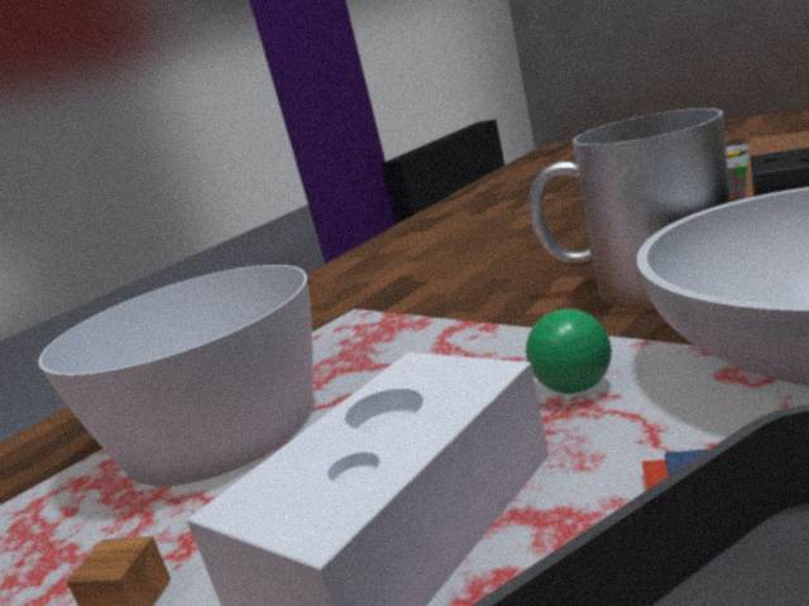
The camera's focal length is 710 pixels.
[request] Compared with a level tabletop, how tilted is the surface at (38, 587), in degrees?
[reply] About 0°
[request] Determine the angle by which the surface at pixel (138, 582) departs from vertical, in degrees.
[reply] About 0°
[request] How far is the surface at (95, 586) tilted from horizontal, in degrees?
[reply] About 88°
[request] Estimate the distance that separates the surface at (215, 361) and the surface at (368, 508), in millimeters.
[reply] About 141mm
